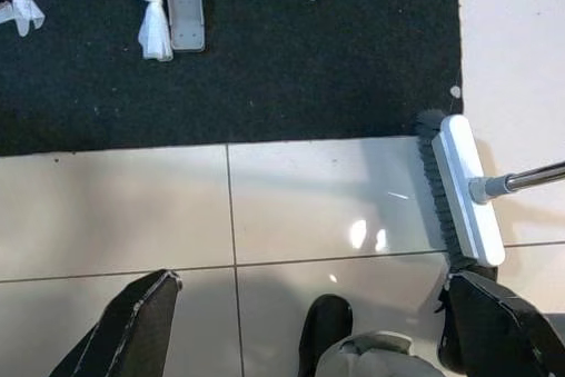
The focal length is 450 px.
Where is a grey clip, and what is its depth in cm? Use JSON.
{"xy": [186, 17], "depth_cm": 63.2}
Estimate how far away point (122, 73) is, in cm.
64.4
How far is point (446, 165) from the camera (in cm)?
63.3
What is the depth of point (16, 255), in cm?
66.5
